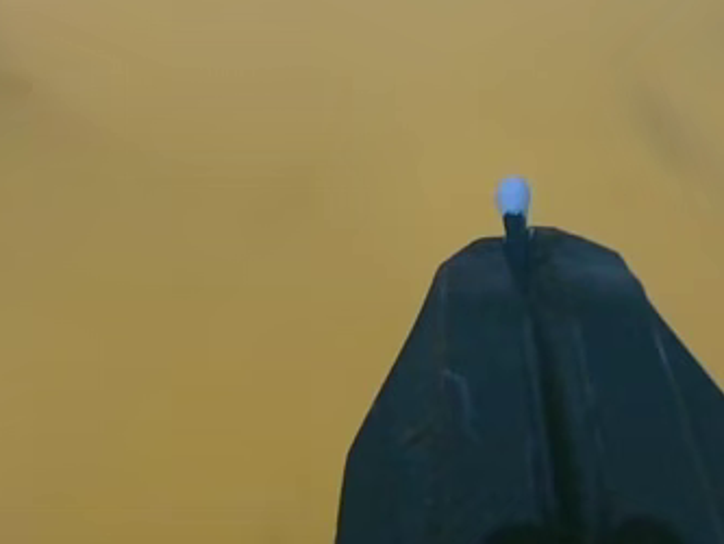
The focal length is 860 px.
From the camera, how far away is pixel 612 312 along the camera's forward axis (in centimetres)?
7.5

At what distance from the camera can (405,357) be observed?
77 mm

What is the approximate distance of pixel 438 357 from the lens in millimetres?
74

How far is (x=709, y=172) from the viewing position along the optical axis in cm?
15.9

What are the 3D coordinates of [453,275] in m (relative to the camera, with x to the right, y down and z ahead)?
(0.009, 0.000, 0.083)

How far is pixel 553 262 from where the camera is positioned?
0.272ft

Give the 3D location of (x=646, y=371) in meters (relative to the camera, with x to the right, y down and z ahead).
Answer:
(0.023, 0.008, 0.069)

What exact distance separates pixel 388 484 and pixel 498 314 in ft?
0.06

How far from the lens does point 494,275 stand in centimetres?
8.2

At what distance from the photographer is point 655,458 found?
0.206 feet

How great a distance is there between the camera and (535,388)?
7.0 centimetres

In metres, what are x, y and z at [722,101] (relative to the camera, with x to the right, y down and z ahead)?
(0.076, -0.035, 0.170)

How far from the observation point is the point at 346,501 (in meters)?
0.07

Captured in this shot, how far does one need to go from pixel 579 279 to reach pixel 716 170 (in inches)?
3.75
